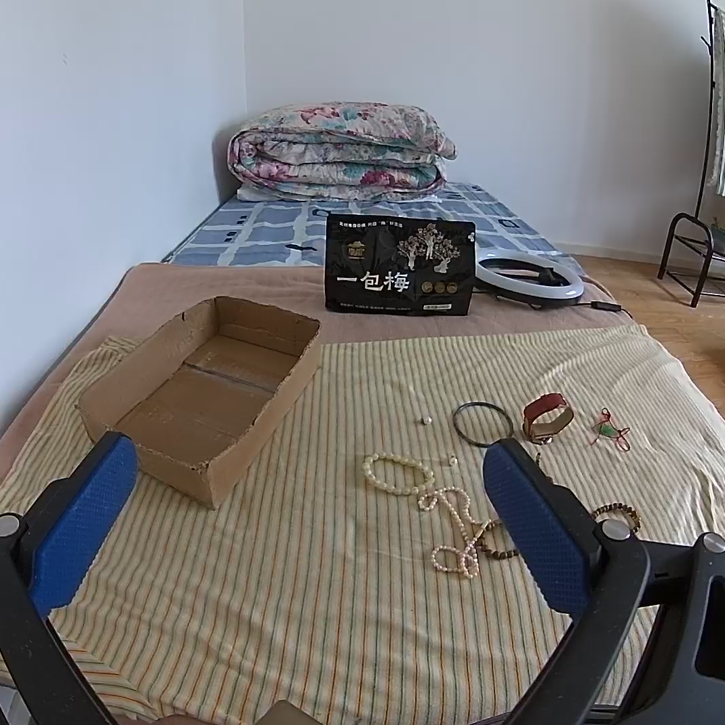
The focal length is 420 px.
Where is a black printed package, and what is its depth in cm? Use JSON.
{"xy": [385, 263], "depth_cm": 63.3}
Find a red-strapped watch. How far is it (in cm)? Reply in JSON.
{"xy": [540, 431], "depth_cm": 40.2}
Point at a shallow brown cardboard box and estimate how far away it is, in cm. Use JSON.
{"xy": [201, 395], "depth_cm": 47.4}
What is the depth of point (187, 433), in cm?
41.6
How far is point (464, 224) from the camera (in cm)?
60.9
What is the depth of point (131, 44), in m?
0.656
